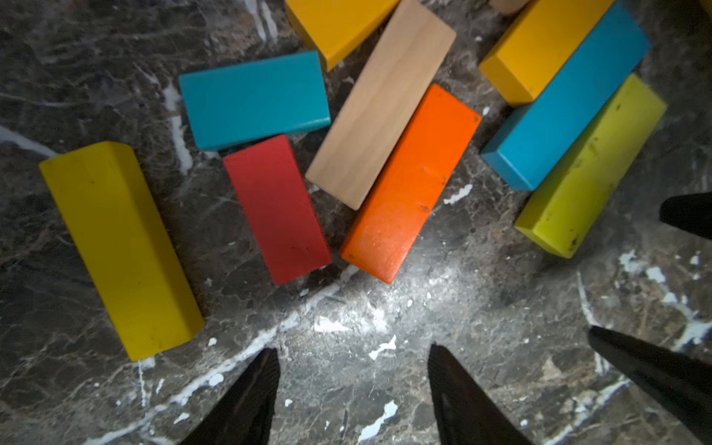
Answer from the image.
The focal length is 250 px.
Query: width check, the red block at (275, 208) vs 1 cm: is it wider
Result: Yes.
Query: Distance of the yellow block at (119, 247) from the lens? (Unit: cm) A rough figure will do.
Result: 11 cm.
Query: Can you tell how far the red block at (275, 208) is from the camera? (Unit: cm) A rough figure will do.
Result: 12 cm.
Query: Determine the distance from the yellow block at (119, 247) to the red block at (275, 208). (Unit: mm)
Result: 69 mm.
